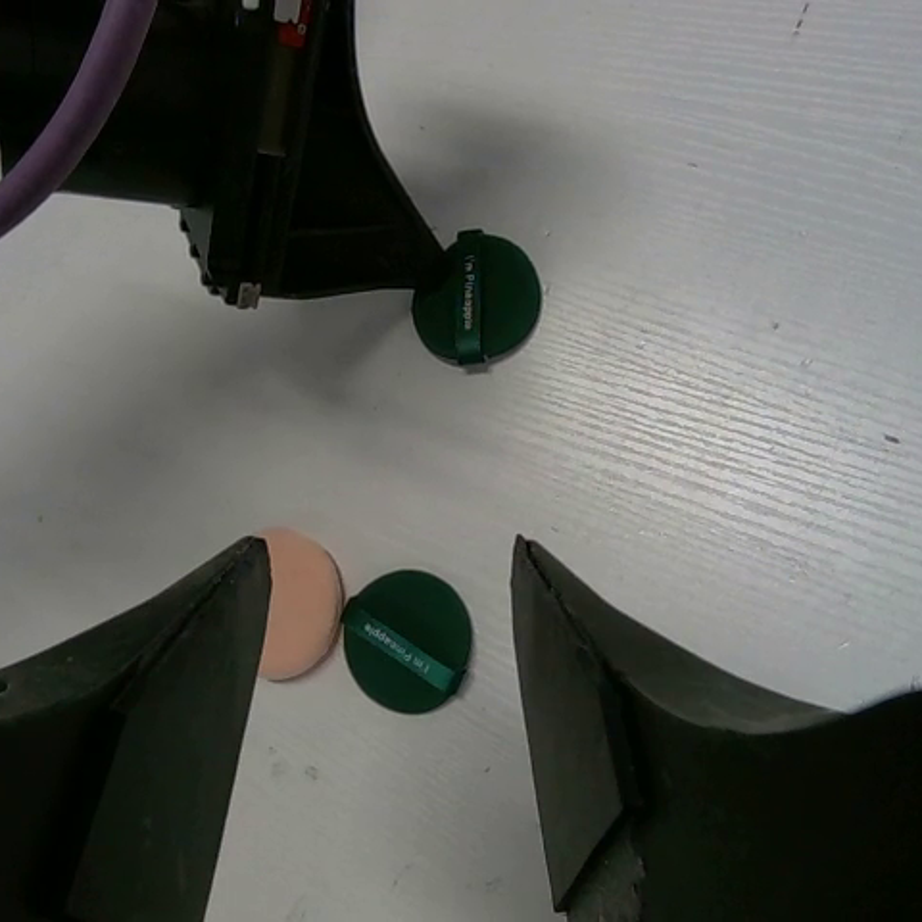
### If the end effector travels 7 centimeters straight along where it's pointed, does it stop short of the dark green round disc at (406, 625)? (yes/no)
No.

